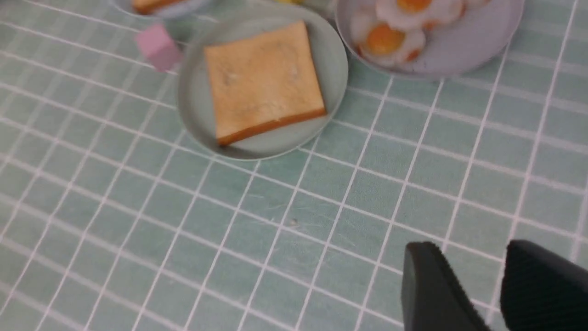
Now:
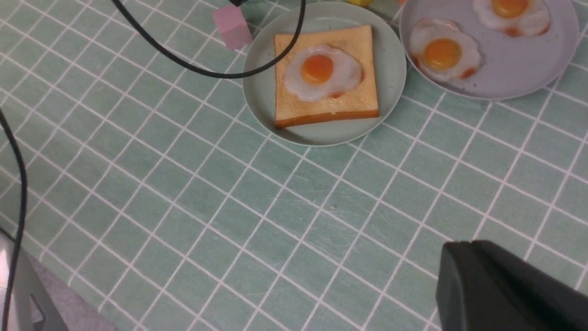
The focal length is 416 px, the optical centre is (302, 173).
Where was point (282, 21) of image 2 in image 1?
[211, 33]
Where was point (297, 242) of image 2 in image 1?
[261, 268]
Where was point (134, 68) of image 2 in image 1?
[64, 111]
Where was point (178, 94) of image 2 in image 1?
[112, 130]
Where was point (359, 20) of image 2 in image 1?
[291, 18]
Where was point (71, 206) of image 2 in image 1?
[13, 276]
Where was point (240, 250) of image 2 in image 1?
[200, 290]
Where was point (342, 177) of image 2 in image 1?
[298, 187]
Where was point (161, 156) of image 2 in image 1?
[101, 201]
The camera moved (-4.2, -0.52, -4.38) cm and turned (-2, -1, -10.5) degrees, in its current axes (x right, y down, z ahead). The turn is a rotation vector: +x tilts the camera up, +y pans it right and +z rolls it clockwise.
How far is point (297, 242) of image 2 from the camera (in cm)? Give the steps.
Same point in image 1: (261, 268)
Lens distortion: small
Corrected for the turn = (261, 268) rotated by (2, 1, 10.5) degrees = (253, 244)
Parallax in x = 253 - 297 = -44 px
Pixels from centre = 253 - 302 = -49 px
Depth = (focal length * move right - pixels from centre * move ahead) / parallax = (416 * (-4.2) - (-49) * (-4.38)) / (-44) = (-1747.2 - 214.62) / (-44) = -1961.82 / (-44) = 44.6 cm
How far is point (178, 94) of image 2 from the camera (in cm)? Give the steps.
Same point in image 1: (112, 130)
Lens distortion: small
Corrected for the turn = (112, 130) rotated by (2, 1, 10.5) degrees = (132, 82)
Parallax in x = 132 - 178 = -46 px
Pixels from centre = 132 - 302 = -170 px
Depth = (focal length * move right - pixels from centre * move ahead) / parallax = (416 * (-4.2) - (-170) * (-4.38)) / (-46) = (-1747.2 - 744.6) / (-46) = -2491.8 / (-46) = 54.2 cm
